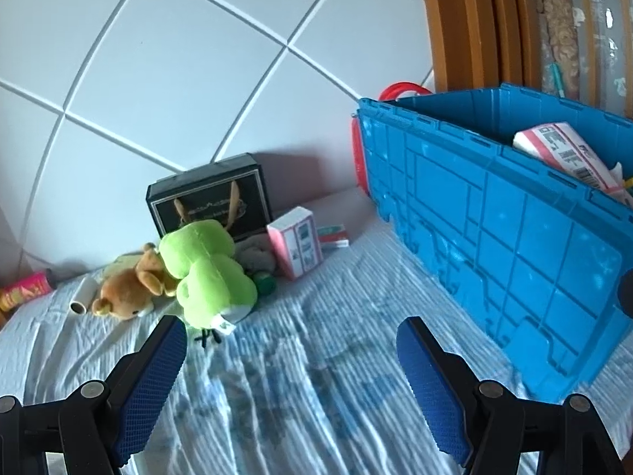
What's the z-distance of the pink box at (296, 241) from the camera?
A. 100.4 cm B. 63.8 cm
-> B.
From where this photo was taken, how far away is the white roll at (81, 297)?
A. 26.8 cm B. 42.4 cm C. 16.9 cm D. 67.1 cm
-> D.
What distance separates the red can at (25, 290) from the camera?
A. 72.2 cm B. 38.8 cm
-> A.
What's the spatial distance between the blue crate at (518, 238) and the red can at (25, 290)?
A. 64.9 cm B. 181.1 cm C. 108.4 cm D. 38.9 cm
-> C.
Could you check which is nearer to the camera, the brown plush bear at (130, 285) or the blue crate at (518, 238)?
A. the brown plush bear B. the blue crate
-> B.
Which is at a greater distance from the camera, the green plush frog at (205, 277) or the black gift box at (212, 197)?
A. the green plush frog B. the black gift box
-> B.
